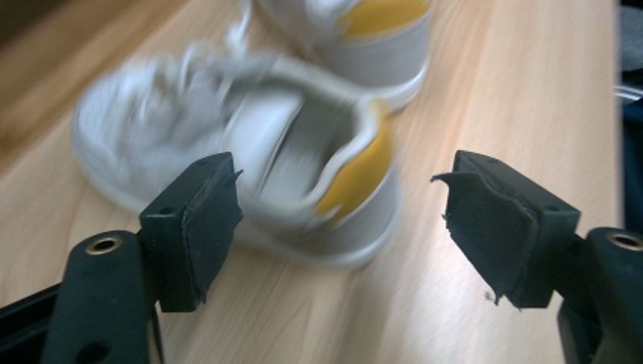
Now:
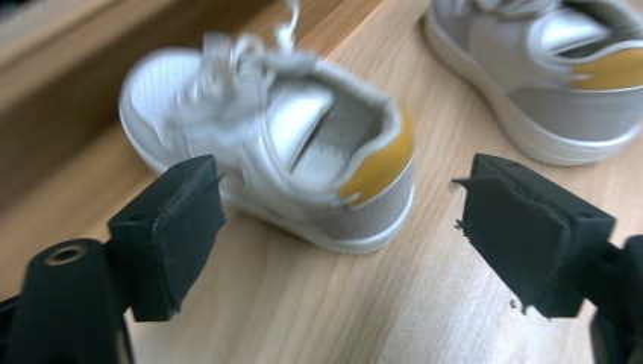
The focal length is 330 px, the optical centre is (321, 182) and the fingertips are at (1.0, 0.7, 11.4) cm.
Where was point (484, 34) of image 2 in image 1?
[285, 1]
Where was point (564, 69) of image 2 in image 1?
[328, 25]
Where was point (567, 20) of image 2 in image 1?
out of view
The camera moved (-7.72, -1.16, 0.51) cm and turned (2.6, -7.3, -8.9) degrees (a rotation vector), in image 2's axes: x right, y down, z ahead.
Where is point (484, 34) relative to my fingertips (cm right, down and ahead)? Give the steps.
In image 1: (285, 1)
Lens distortion: small
Corrected for the turn = (285, 1) rotated by (-2.6, 7.3, 8.9) degrees = (354, 20)
Shift in x = 354 - 484 = -130 px
Pixels from centre = 354 - 321 = 33 px
Depth = (focal length · move right - pixels from centre · move ahead) / shift = (330 · (-7.72) - 33 · 0.51) / (-130) = (-2547.6 - 16.83) / (-130) = -2564.43 / (-130) = 19.7 cm
Right of the camera ≈ 9.8 cm
Down from the camera ≈ -9.0 cm
Offset = (right, down, depth) - fingertips = (9.8, -9.0, 19.7) - (1.0, 0.7, 11.4) = (8.8, -9.7, 8.3) cm
Would the fingertips close on that exact spot? no
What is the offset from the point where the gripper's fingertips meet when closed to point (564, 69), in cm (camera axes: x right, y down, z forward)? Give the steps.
In image 1: (328, 25)
Lens distortion: small
Corrected for the turn = (328, 25) rotated by (-2.6, 7.3, 8.9) degrees = (393, 47)
Shift in x = 393 - 564 = -171 px
Pixels from centre = 393 - 321 = 72 px
Depth = (focal length · move right - pixels from centre · move ahead) / shift = (330 · (-7.72) - 72 · 0.51) / (-171) = (-2547.6 - 36.72) / (-171) = -2584.32 / (-171) = 15.1 cm
Right of the camera ≈ 11.3 cm
Down from the camera ≈ -5.2 cm
Offset = (right, down, depth) - fingertips = (11.3, -5.2, 15.1) - (1.0, 0.7, 11.4) = (10.3, -5.9, 3.7) cm
Would the fingertips close on that exact spot? no
